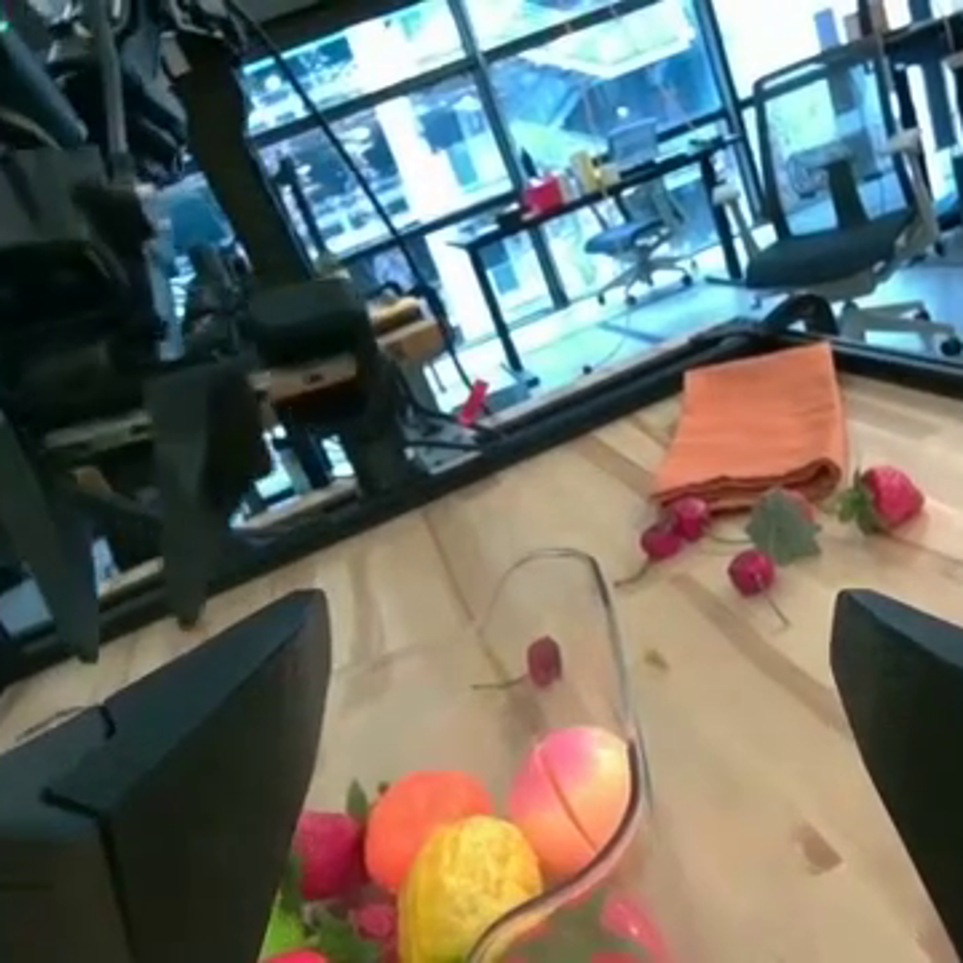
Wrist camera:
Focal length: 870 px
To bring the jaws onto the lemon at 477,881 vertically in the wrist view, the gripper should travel 16 cm down.
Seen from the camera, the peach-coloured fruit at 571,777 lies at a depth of 30 cm.
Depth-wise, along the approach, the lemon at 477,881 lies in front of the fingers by 11 cm.
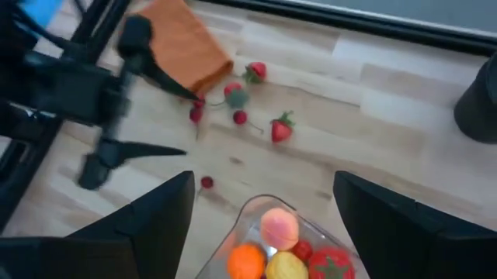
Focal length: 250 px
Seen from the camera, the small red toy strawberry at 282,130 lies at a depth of 38 cm.
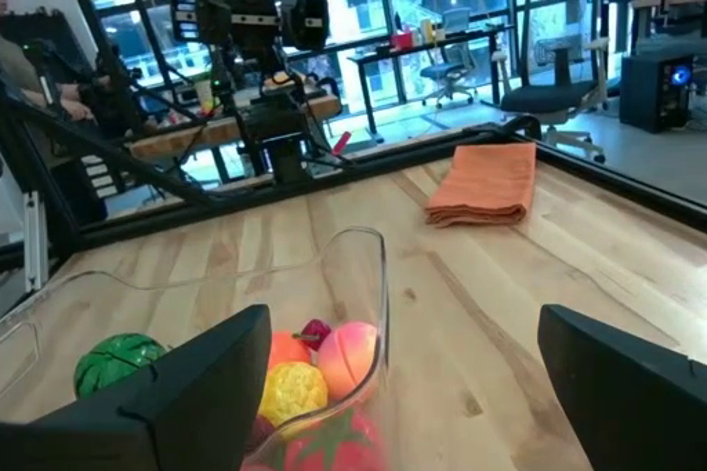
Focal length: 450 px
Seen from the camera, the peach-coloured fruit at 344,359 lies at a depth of 29 cm.
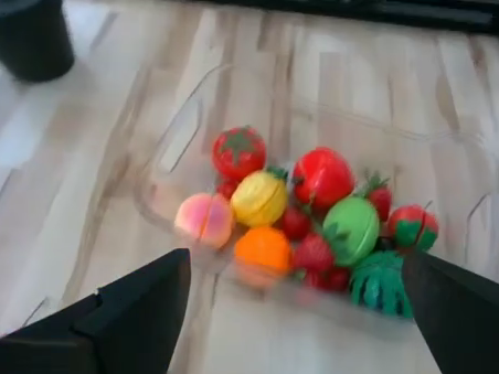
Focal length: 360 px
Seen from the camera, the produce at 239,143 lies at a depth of 34 cm.
